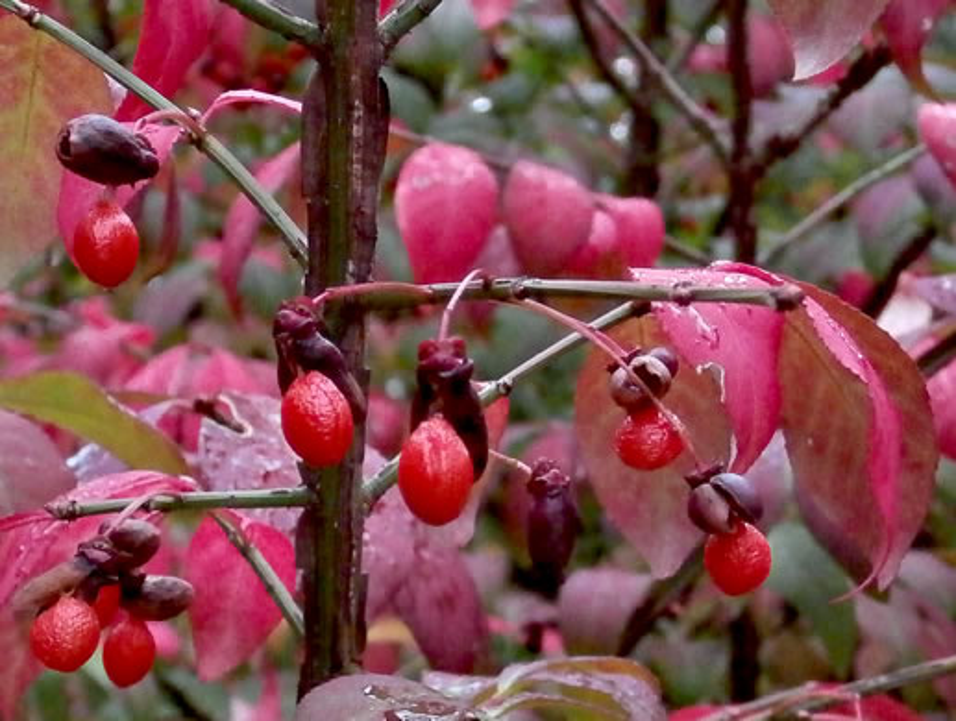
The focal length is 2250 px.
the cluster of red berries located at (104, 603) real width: 0.5 inches
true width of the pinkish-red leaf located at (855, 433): 0.5 inches
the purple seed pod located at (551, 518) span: 0.4 inches
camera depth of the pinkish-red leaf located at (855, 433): 7.8 inches
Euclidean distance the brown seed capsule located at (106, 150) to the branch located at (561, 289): 1.5 inches
